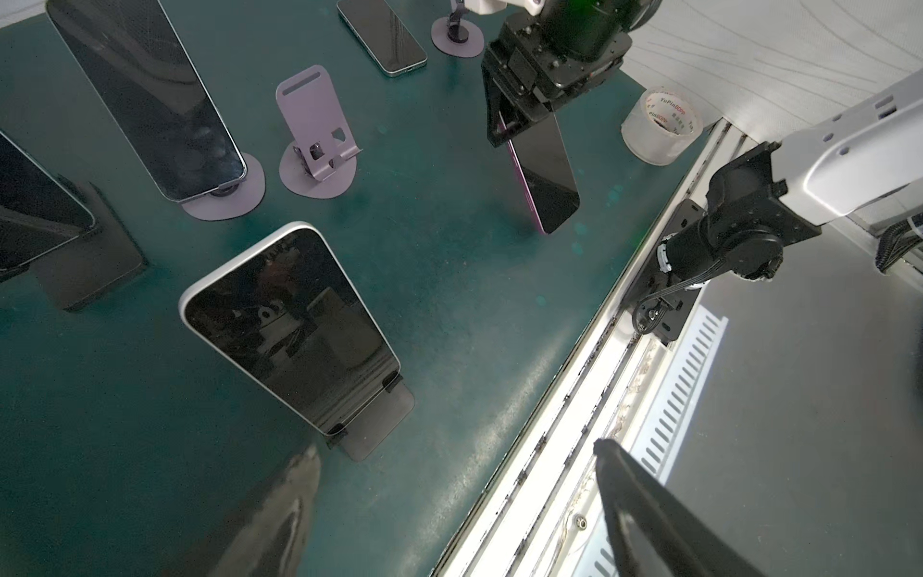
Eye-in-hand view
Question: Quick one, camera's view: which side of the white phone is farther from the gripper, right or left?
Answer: Left.

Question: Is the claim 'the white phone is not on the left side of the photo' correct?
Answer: No.

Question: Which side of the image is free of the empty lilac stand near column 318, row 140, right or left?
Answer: Right.

